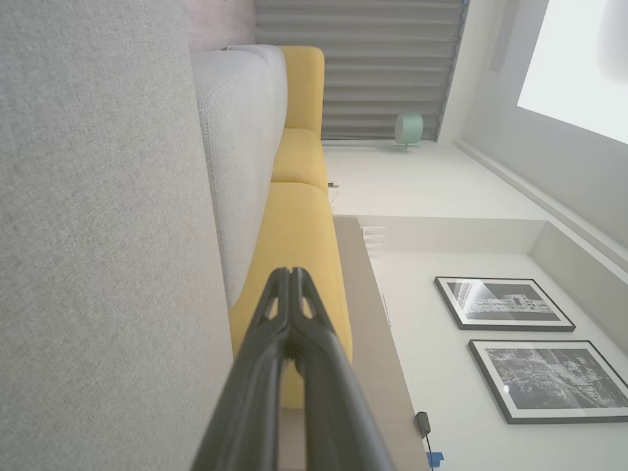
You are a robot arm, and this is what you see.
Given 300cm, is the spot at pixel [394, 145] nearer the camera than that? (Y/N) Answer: N.
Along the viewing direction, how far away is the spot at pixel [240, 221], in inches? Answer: Approximately 30.2in.
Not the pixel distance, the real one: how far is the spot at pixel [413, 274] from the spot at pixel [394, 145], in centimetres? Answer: Approximately 195.8cm.
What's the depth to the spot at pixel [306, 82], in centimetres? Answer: Approximately 269.4cm.
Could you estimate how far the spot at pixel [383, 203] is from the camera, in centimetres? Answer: Approximately 232.5cm.
